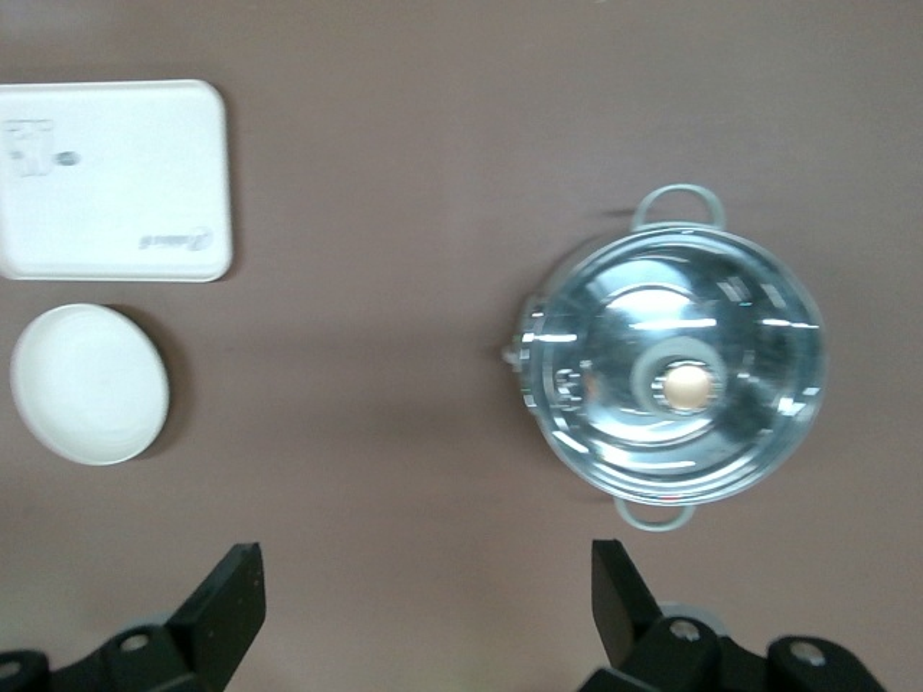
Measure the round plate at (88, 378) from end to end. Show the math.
Real size ≈ 20.5 cm
Endpoints: (52, 310), (127, 459)
Apparent size = √((127 − 52)² + (459 − 310)²) = 167 px
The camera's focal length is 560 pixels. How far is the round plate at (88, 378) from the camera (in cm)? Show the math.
Depth = focal length × real size ÷ apparent size = 560 × 20.5 ÷ 167 = 68.7 cm
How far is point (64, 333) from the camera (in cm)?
68.7
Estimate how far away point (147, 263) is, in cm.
65.7
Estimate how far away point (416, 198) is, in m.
0.605
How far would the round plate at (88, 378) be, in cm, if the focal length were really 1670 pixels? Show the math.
Depth = focal length × real size ÷ apparent size = 1670 × 20.5 ÷ 167 = 205.0 cm
